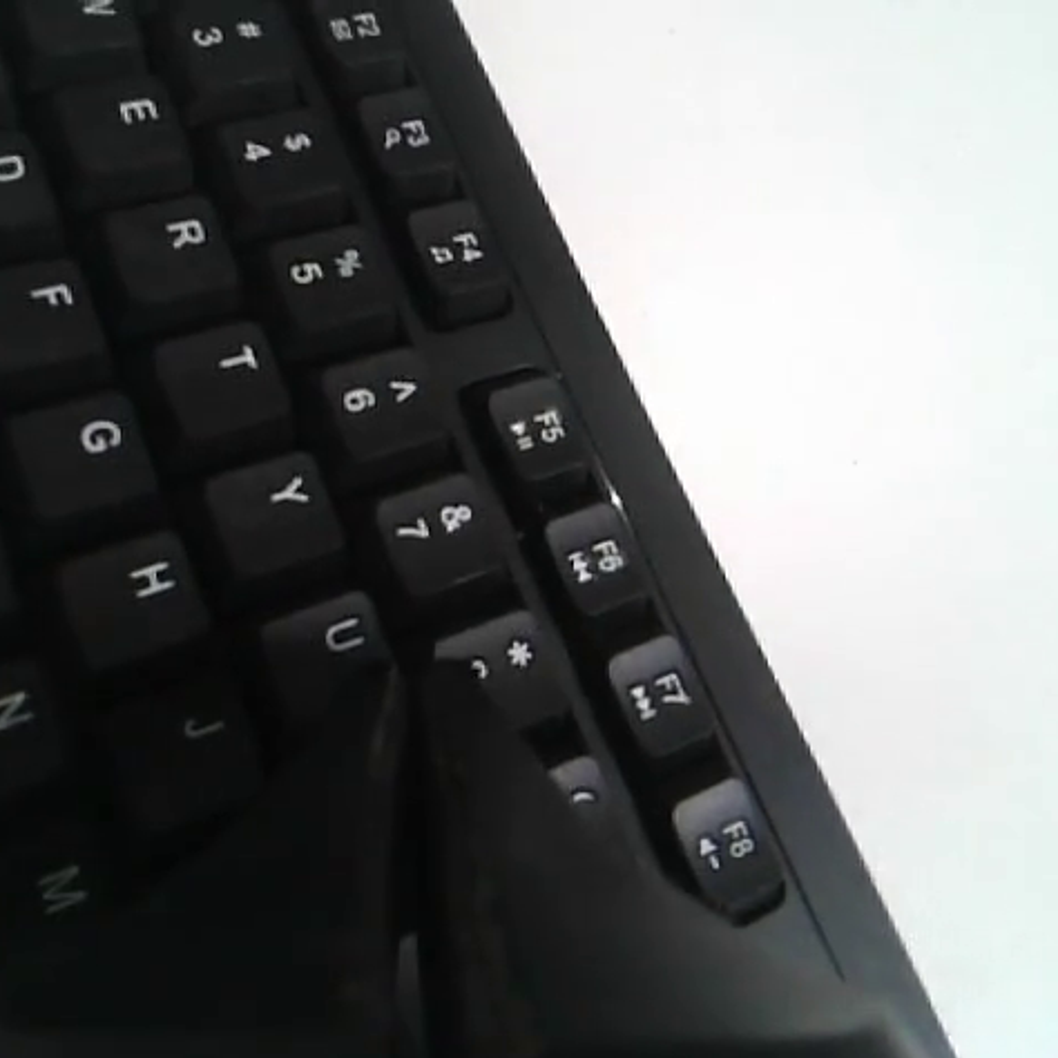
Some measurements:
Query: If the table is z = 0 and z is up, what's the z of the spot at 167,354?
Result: Approx. 0.024 metres.
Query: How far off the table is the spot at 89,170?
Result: Approx. 0.024 metres.
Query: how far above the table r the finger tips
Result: Approx. 0.032 metres.
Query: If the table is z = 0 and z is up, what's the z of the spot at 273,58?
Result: Approx. 0.024 metres.
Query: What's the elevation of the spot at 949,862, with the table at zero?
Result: Approx. 0.000 metres.
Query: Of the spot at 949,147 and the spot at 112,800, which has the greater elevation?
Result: The spot at 112,800.
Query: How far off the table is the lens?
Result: Approx. 0.152 metres.
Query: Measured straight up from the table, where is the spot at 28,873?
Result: Approx. 0.023 metres.
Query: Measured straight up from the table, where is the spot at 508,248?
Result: Approx. 0.022 metres.
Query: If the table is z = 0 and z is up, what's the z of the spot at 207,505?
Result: Approx. 0.024 metres.
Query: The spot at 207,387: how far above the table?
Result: Approx. 0.024 metres.
